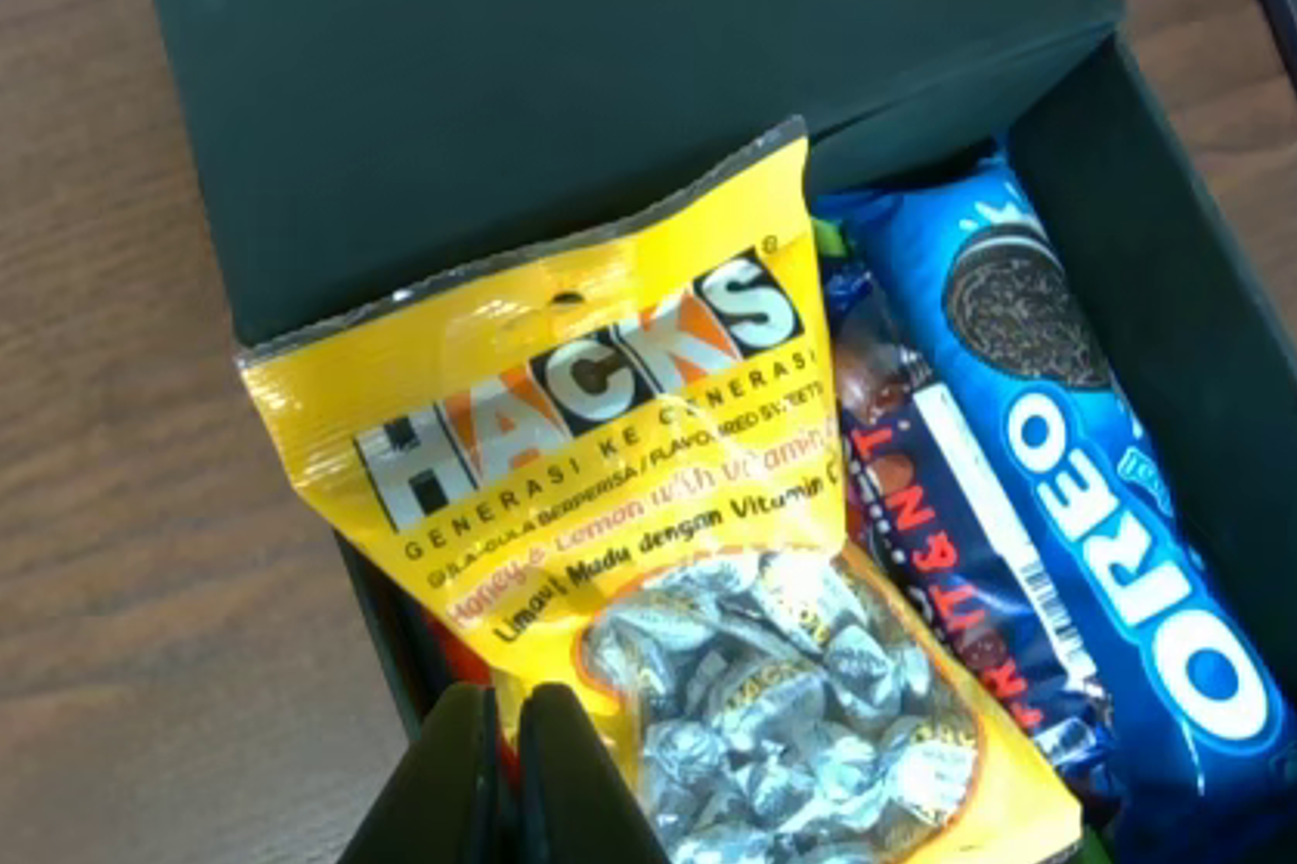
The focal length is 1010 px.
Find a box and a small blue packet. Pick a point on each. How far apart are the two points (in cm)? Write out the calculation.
Box: pixel (499, 13), depth ≈ 24.3 cm
Small blue packet: pixel (1214, 766), depth ≈ 21.8 cm
Gap across the image ≈ 23.4 cm
Depth gap = 24.3 − 21.8 = 2.5 cm
Distance = √(gap across the image² + depth gap²) = √(23.4² + 2.5²) = 23.5 cm
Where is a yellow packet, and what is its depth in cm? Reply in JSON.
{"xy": [552, 425], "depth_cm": 18.9}
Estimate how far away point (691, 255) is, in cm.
19.4
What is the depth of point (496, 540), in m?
0.185
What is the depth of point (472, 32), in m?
0.241
